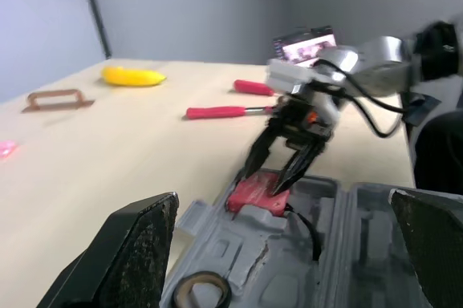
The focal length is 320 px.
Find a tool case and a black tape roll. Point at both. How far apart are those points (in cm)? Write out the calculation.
Tool case: pixel (357, 297), depth: about 23.5 cm
Black tape roll: pixel (204, 277), depth: about 25.1 cm
Offset across the image: about 11.8 cm
Depth offset = 25.1 - 23.5 = 1.6 cm
Total distance = sqrt(offset across the image^2 + depth offset^2) = sqrt(11.8^2 + 1.6^2) = 11.9 cm
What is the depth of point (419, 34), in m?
0.33
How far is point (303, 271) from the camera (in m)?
0.25
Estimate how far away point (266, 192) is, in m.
0.33
